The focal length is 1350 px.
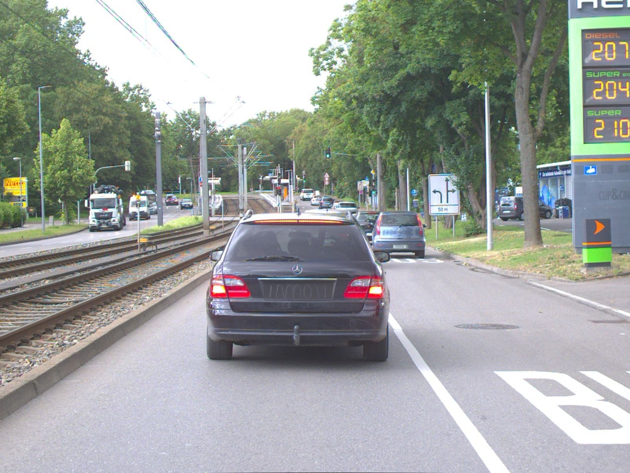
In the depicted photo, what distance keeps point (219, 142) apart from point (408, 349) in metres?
58.8

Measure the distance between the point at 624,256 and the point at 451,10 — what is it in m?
10.1

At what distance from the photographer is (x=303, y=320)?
12.0 m

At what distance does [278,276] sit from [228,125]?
60.9 m

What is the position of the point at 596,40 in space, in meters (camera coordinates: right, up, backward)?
(6.48, 4.48, -31.01)

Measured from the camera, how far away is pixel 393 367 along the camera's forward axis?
1303 cm

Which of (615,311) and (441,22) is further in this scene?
(441,22)

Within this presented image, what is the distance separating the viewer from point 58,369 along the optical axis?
11365 millimetres

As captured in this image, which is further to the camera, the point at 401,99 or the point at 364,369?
the point at 401,99

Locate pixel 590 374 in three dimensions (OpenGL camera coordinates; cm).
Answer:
(257, -128, -1259)

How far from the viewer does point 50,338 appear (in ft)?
49.3

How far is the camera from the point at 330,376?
1225 cm

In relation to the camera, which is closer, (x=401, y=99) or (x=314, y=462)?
(x=314, y=462)

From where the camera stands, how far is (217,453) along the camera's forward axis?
832 centimetres

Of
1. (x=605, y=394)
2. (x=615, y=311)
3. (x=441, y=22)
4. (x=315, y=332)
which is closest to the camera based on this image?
(x=605, y=394)

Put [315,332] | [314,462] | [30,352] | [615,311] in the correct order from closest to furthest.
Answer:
[314,462] < [315,332] < [30,352] < [615,311]

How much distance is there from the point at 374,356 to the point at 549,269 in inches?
666

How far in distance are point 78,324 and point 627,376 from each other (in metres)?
7.32

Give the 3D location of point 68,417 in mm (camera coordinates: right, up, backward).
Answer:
(-1778, -1296, -9744)

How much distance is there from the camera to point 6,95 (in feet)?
209

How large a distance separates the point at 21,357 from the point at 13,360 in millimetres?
96

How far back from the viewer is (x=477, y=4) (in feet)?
115

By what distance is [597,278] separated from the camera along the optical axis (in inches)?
1076
